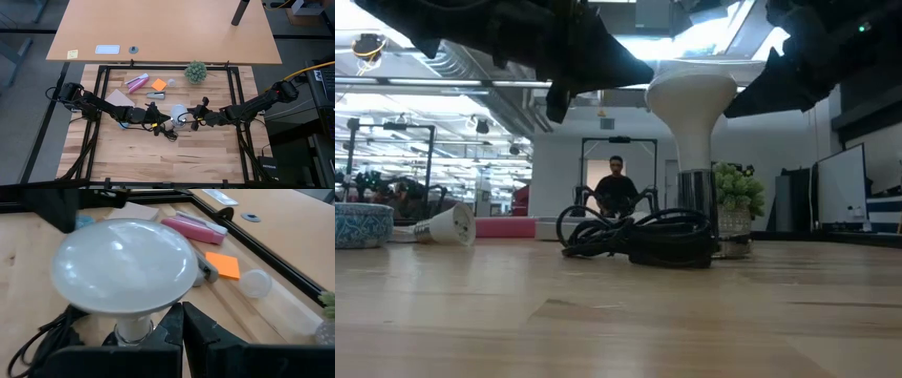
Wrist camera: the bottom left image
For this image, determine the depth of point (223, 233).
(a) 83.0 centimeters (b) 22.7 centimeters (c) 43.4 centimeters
c

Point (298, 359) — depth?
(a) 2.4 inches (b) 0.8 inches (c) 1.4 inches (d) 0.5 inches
c

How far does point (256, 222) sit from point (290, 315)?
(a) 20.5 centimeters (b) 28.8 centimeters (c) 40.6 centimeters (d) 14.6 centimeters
c

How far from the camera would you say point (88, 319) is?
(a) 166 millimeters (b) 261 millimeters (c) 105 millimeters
b

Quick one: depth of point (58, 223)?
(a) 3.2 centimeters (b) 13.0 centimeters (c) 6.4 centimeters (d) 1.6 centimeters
b

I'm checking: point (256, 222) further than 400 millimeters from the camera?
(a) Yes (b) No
a

